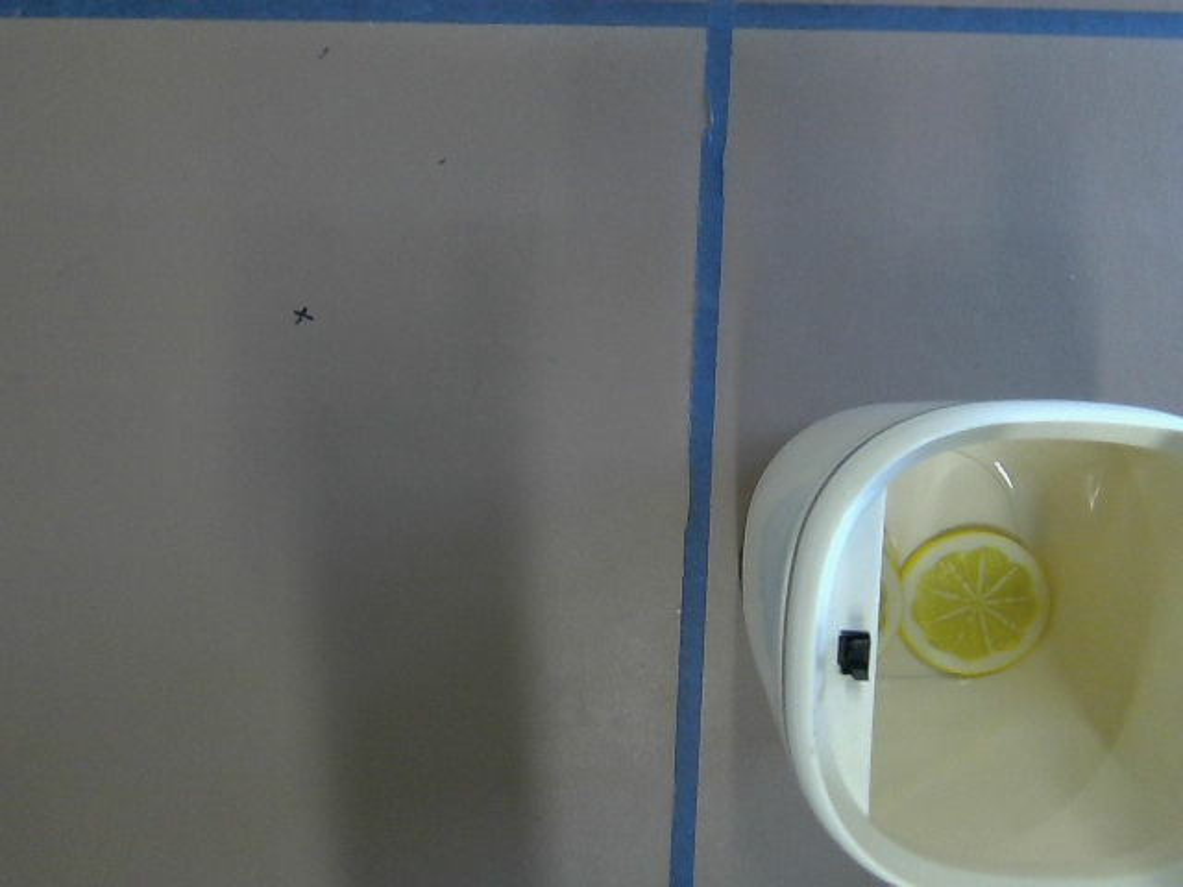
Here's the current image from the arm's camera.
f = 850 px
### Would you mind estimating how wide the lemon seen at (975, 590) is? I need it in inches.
Close to 2.2 inches.

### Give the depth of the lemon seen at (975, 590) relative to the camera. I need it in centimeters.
It's 34.8 centimeters away.

